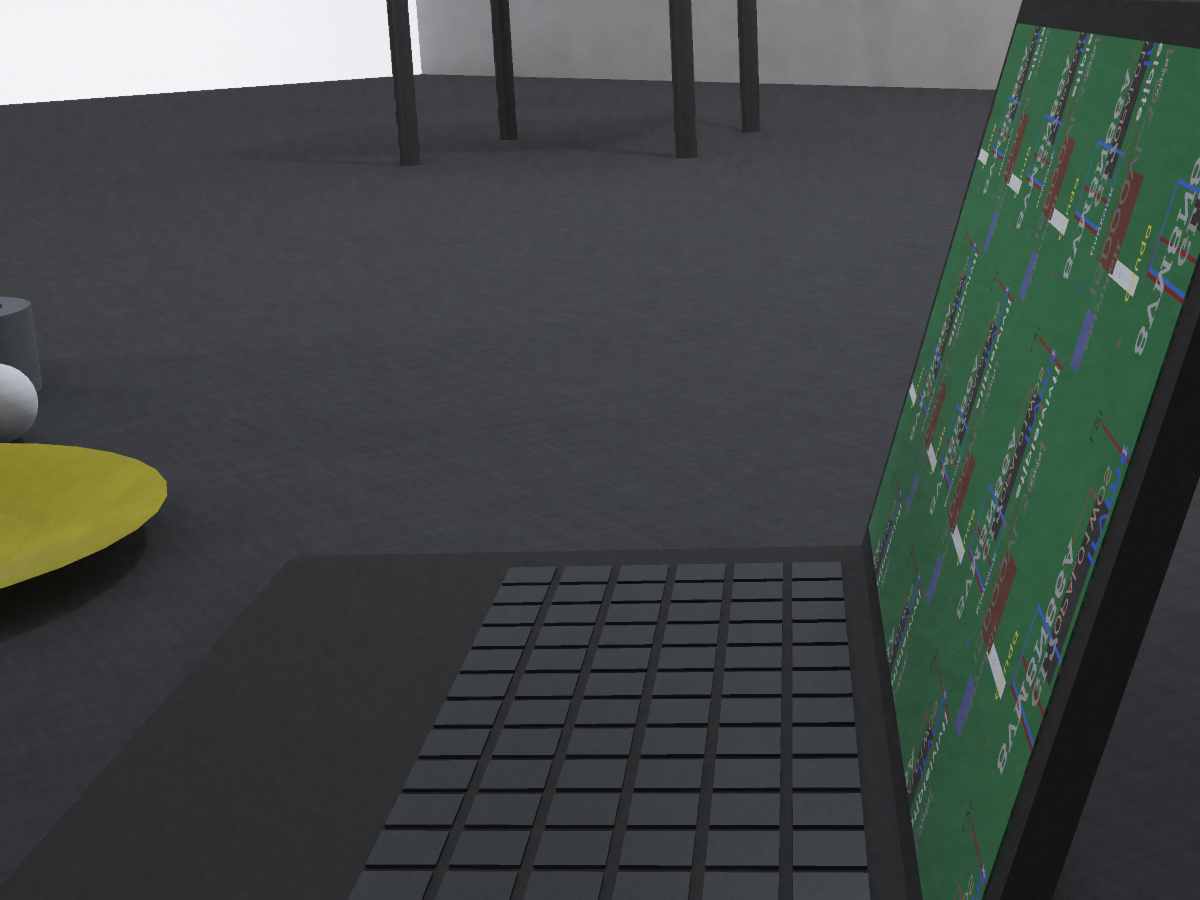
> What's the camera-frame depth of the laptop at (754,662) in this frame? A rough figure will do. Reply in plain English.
From the viewpoint of this photo, the laptop at (754,662) is 49 centimetres away.
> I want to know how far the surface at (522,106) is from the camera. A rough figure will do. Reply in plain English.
The z-distance from the camera to the surface at (522,106) is 348 centimetres.
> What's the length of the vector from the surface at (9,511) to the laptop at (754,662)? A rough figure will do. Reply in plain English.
Measured in 3D, the distance from the surface at (9,511) to the laptop at (754,662) is 37 centimetres.
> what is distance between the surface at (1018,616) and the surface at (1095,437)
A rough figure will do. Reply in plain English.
The straight-line distance between the surface at (1018,616) and the surface at (1095,437) is 4 centimetres.
